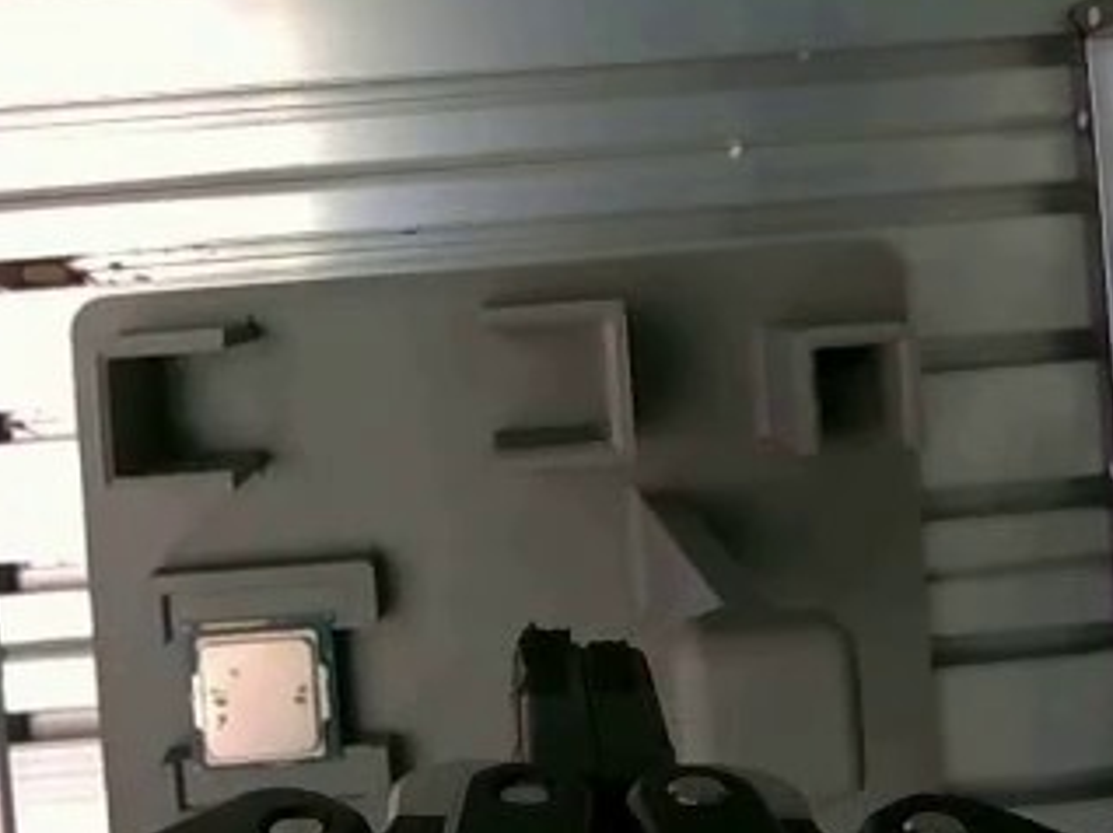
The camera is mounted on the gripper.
How wide is the small square cpu from the gripper's point of view, in centimetres? Answer: 3.4
Estimate the camera's range to the small square cpu. [centimetres] Answer: 34.7
